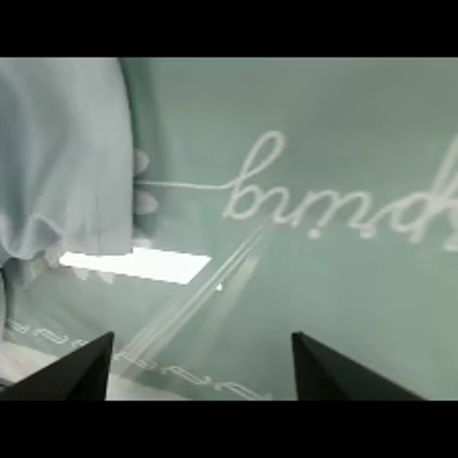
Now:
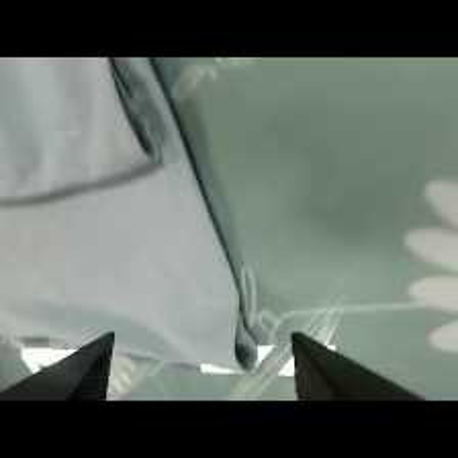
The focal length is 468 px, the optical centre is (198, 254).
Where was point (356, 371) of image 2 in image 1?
on the gripper
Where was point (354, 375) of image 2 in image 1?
on the gripper
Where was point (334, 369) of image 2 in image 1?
on the gripper
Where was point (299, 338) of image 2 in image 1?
on the gripper
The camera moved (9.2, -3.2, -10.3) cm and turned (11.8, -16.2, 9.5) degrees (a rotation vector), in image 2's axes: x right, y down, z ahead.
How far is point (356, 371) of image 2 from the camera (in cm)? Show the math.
In image 1: it moves with the camera, so can't triangulate
Depth ≈ 15.2 cm
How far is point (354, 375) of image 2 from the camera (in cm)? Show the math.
In image 1: it moves with the camera, so can't triangulate
Depth ≈ 14.9 cm
